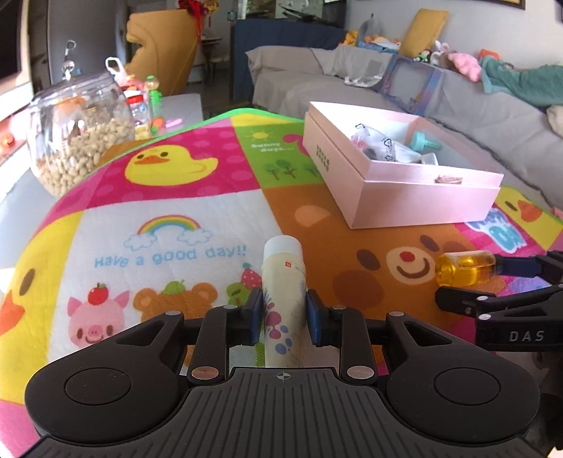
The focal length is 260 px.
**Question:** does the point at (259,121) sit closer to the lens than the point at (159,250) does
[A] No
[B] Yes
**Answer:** [A]

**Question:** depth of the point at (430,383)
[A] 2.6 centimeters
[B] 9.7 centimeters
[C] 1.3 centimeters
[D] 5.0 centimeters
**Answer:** [D]

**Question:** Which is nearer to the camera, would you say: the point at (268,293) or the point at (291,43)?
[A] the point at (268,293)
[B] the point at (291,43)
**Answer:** [A]

